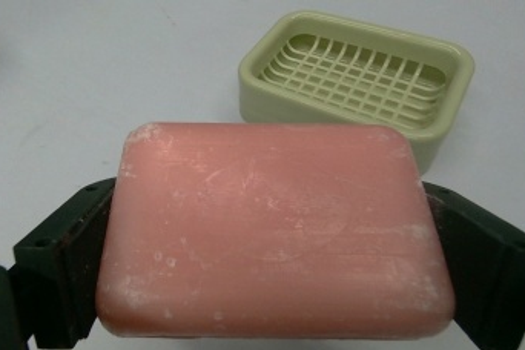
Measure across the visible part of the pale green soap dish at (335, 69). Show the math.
Actual span ≈ 11.9 cm
Edge pixels: (249, 53), (456, 112)
Span in pixels = √((456 − 249)² + (112 − 53)²) = 215 px
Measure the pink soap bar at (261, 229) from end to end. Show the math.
Actual span ≈ 7.2 cm
Edge pixels: (108, 228), (435, 232)
Span in pixels = √((435 − 108)² + (232 − 228)²) = 327 px
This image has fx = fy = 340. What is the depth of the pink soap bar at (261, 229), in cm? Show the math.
Depth = focal length × actual span / span in pixels = 340 × 7.2 / 327 = 7.5 cm
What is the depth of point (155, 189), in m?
0.077
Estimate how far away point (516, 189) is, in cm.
17.5
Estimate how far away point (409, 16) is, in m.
0.265
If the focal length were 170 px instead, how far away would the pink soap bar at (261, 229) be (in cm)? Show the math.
Depth = focal length × actual span / span in pixels = 170 × 7.2 / 327 = 3.7 cm
